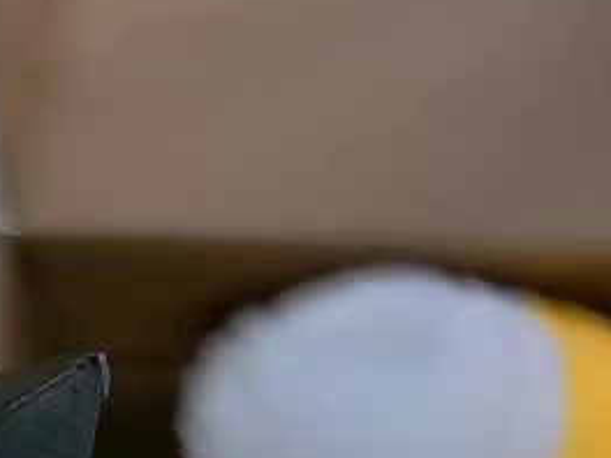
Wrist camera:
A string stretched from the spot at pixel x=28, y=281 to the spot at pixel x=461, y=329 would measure 0.076 meters.
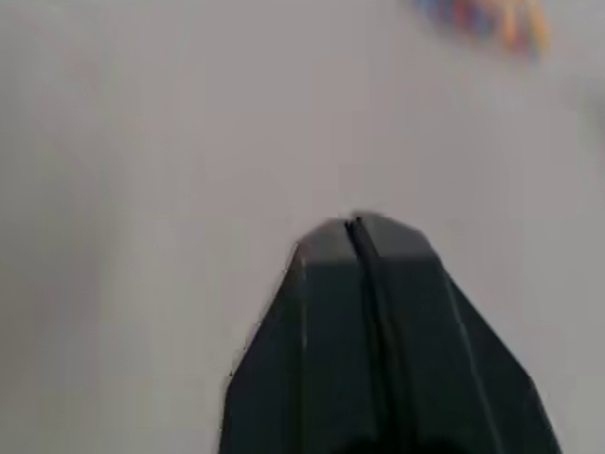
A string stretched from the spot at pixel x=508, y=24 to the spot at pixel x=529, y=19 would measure 0.021 meters.
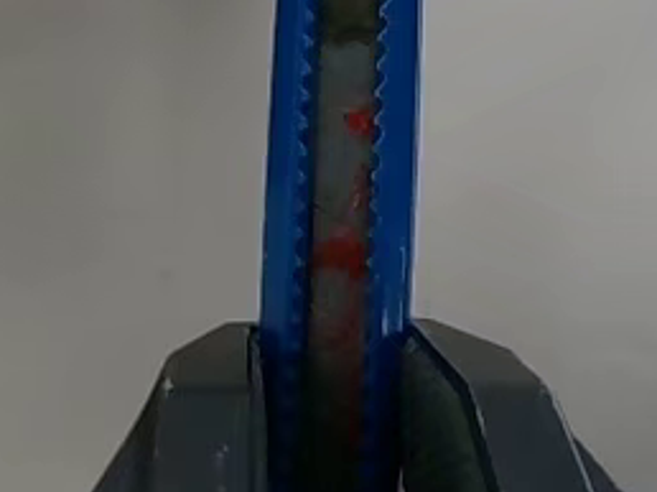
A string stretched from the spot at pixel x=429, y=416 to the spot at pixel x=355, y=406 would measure 0.012 meters.
